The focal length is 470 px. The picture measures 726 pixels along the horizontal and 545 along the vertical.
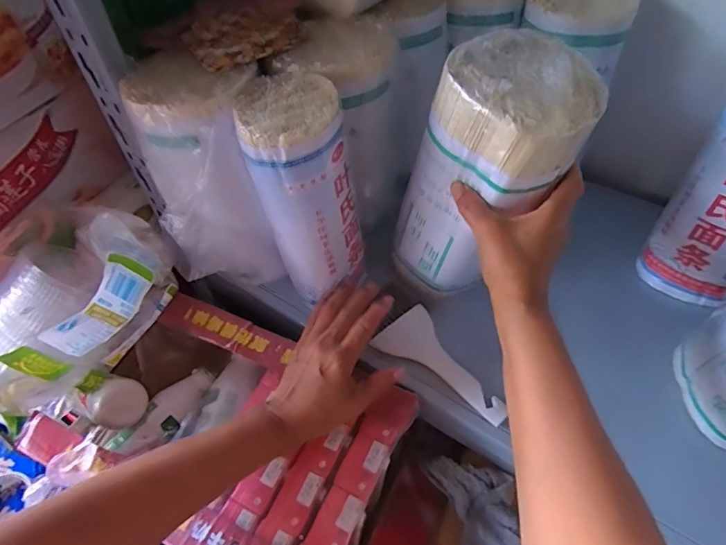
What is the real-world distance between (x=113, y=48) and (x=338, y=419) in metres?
0.37

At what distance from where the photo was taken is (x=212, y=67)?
0.39 metres

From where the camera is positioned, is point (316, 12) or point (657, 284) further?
point (657, 284)

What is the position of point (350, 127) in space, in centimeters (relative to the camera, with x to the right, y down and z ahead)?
(-1.1, -13.6, 44.0)

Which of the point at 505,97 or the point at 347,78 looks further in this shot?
the point at 347,78

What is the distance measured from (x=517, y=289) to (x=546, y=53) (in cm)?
18.4

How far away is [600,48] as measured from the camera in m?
0.47

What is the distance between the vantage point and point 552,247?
1.172ft

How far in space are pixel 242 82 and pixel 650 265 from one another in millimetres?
463

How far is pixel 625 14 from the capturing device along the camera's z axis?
458 mm

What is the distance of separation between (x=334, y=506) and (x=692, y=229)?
418 millimetres

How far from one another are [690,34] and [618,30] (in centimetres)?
9.0

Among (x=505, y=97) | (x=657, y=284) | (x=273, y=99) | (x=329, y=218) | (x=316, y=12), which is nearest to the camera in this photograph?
(x=505, y=97)

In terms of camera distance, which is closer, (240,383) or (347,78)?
(347,78)

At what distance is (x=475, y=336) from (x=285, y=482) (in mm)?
234

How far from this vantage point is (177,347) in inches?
21.60

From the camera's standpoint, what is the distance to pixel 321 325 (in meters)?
0.44

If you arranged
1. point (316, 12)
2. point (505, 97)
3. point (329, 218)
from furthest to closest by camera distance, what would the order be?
point (316, 12), point (329, 218), point (505, 97)

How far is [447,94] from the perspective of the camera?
35.4 centimetres

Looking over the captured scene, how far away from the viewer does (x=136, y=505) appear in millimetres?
304

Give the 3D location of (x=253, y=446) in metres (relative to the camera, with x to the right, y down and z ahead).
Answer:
(-0.084, 0.134, 0.359)

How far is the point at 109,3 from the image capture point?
0.38m

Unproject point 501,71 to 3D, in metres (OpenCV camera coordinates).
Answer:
(0.103, -0.149, 0.346)
